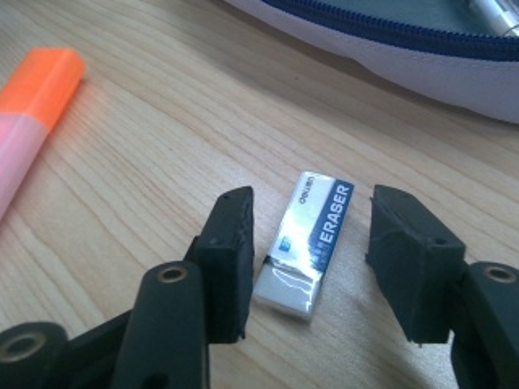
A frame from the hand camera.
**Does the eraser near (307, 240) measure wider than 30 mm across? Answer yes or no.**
No.

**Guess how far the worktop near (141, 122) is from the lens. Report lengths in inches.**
~5.9 in.

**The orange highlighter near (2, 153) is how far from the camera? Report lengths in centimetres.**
~12.7 cm.

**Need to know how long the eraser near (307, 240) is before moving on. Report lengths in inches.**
~1.7 in.

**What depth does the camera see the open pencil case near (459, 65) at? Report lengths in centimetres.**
~10.9 cm.

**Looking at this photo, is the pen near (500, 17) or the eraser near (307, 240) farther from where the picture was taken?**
The pen.

